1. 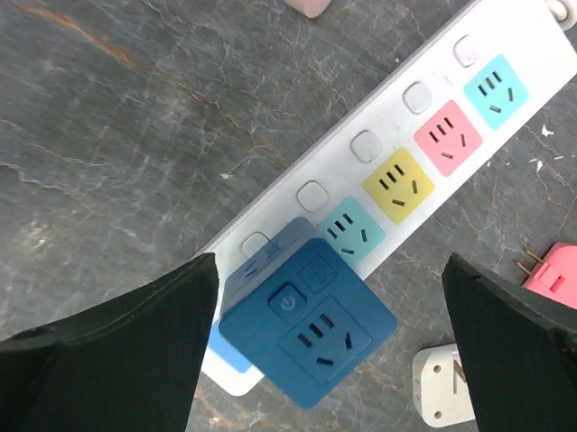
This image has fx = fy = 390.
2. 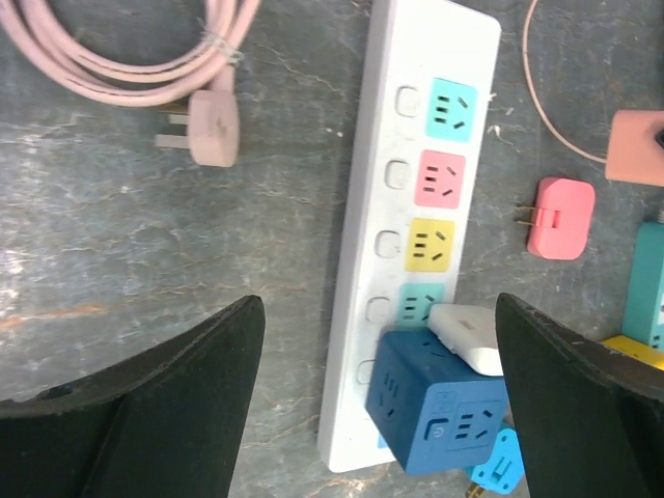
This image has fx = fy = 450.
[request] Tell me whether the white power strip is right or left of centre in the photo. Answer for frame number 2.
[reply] right
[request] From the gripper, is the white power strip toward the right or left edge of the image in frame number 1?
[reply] right
